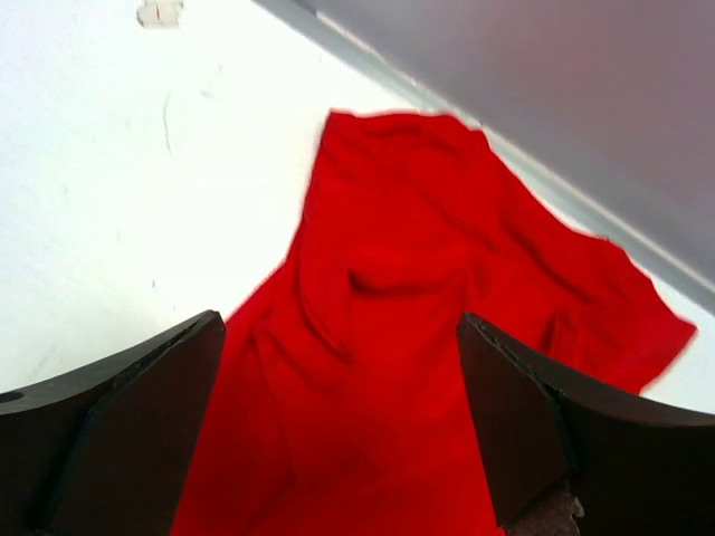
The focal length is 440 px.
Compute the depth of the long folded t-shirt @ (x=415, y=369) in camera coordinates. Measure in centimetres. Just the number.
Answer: 25.6
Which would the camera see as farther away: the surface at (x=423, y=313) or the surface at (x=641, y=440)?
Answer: surface at (x=423, y=313)
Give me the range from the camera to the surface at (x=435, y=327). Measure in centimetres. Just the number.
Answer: 26.3
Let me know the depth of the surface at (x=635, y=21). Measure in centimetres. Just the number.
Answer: 21.5
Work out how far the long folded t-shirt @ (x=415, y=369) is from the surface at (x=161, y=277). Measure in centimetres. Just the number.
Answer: 15.6
